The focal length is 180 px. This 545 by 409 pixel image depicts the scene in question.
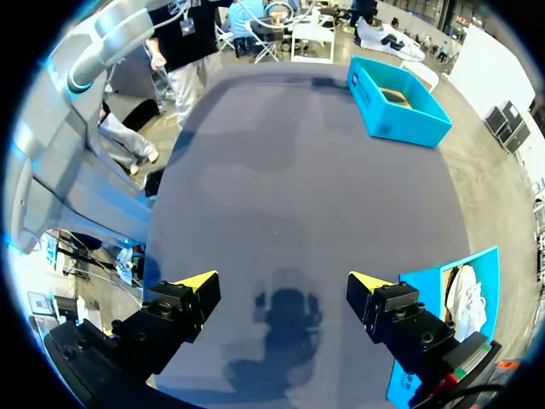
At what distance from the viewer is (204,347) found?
288mm

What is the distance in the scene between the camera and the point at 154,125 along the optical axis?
172.6 centimetres

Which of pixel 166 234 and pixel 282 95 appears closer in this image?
pixel 166 234

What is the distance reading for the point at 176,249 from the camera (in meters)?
0.376

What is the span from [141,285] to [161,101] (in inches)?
81.61

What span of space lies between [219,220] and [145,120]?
266.9 centimetres

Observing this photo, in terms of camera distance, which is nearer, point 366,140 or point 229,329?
point 229,329

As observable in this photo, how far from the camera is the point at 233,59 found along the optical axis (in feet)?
7.869

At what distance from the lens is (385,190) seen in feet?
1.362

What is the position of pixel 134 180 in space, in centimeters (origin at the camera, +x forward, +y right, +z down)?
(141.4, -160.3, -31.4)

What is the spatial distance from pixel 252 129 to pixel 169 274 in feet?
1.544

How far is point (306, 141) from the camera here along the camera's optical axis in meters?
0.477

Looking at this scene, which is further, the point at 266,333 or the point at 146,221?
the point at 146,221

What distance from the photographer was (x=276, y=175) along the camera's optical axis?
1.439 feet

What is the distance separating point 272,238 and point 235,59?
3620 millimetres

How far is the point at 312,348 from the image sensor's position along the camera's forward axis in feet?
0.951

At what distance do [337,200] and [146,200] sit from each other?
0.850m

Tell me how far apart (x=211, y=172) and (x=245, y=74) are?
57.9cm

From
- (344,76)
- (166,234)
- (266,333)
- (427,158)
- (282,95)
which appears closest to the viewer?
(266,333)

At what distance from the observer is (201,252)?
0.373 m

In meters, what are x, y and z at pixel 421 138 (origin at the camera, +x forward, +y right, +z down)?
(0.443, 0.464, -0.241)

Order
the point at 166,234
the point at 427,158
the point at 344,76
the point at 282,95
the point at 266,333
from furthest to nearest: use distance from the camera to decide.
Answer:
the point at 344,76, the point at 282,95, the point at 427,158, the point at 166,234, the point at 266,333

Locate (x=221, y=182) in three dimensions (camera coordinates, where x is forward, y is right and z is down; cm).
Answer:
(43.8, -16.0, -6.8)
